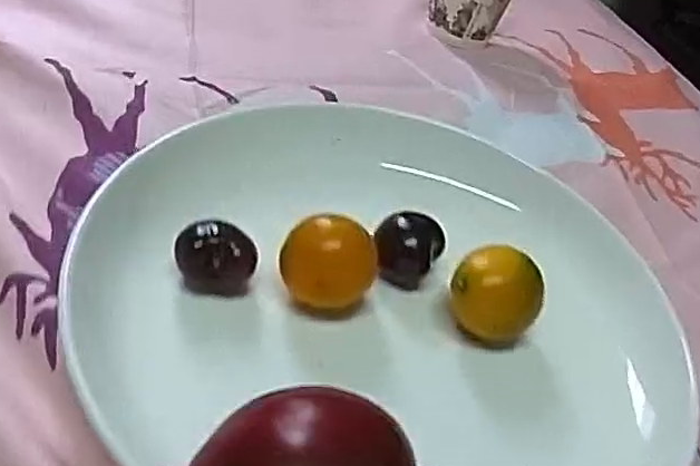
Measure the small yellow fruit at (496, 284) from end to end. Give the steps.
Actual size ≈ 4.1 cm
Edges: (496, 245), (496, 346)
Size in the image = 346 - 245 = 101 px
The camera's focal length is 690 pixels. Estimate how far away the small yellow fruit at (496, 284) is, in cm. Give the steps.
Depth = focal length · actual size / size in the image = 690 · 4.1 / 101 = 28.0 cm
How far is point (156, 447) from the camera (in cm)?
21.4
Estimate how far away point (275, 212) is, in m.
0.313
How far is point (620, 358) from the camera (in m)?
0.281
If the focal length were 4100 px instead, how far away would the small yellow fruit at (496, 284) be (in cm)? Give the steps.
Depth = focal length · actual size / size in the image = 4100 · 4.1 / 101 = 166.4 cm
